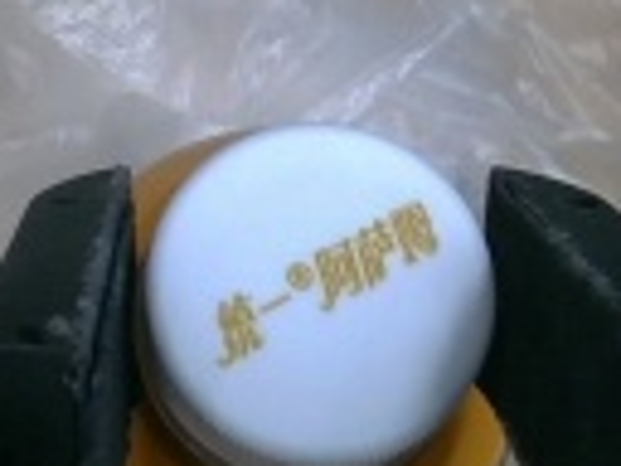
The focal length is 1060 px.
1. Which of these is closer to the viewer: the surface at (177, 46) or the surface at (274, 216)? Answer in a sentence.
The surface at (274, 216) is closest.
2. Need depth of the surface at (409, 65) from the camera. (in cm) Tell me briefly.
Looks like 25.4 cm.
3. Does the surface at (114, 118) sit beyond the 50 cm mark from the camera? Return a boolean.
false
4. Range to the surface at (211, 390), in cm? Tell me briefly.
Roughly 7.4 cm.
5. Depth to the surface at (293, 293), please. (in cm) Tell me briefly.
Approximately 7.5 cm.
